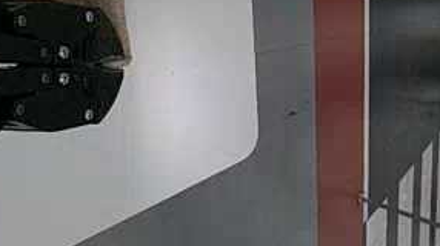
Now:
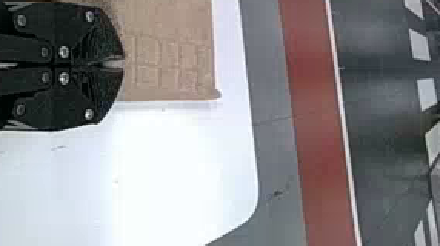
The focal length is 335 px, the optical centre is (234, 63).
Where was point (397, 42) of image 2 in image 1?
out of view
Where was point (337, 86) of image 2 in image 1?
[365, 12]
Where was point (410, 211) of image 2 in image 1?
[422, 133]
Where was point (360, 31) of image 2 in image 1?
out of view
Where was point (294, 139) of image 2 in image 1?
[314, 64]
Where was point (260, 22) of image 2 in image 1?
out of view
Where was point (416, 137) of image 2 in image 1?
out of view
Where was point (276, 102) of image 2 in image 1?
[298, 27]
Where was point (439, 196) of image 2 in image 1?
out of view
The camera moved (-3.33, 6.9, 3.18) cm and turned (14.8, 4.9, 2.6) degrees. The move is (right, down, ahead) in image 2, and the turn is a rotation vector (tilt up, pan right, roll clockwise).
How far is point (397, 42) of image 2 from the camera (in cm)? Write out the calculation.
In image 1: out of view, so can't triangulate
Estimated depth ≈ 514.8 cm
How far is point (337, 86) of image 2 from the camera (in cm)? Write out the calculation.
In image 1: (365, 12)
Lens distortion: small
With the camera's turn undone = (365, 12) rotated by (-14.8, -4.9, -2.6) degrees = (332, 94)
Disparity in y = 94 - 86 = 8 px, too small to triangulate
Estimated depth ≈ 294.1 cm
